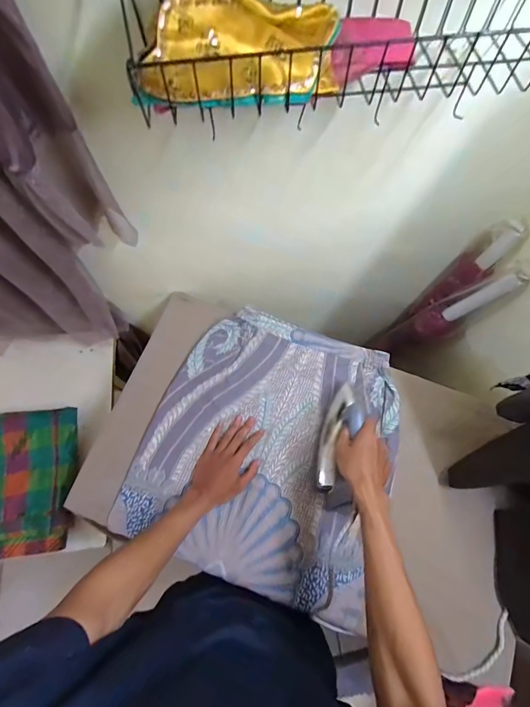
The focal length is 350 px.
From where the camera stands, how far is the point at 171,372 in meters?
0.733

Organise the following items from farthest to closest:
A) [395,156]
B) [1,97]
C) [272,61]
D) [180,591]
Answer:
[180,591] > [395,156] > [1,97] > [272,61]

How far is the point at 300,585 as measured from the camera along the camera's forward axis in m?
0.565

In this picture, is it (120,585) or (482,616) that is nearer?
(120,585)

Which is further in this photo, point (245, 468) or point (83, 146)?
point (245, 468)

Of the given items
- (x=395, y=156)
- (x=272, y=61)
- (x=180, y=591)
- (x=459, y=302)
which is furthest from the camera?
(x=459, y=302)

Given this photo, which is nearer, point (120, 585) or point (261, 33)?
point (261, 33)

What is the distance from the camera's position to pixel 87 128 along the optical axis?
0.425 meters

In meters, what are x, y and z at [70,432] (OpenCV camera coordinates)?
(-0.408, 0.169, 0.730)

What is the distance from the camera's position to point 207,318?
78.1 centimetres

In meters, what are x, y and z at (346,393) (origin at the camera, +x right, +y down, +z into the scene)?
(0.154, 0.078, 0.662)

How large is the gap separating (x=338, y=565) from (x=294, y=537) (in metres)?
0.085

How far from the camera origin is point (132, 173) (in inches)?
19.88

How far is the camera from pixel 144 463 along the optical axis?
628 mm

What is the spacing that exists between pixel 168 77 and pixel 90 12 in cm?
12.3

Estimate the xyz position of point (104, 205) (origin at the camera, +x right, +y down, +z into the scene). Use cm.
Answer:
(-23.4, -21.4, 52.2)

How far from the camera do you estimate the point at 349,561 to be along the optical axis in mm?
578

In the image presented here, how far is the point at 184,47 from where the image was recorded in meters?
0.297

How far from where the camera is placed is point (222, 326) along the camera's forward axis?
733mm

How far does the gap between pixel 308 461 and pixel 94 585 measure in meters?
0.392

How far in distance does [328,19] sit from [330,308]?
0.582 meters

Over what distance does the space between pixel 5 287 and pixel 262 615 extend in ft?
2.441

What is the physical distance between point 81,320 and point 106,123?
45.5 centimetres
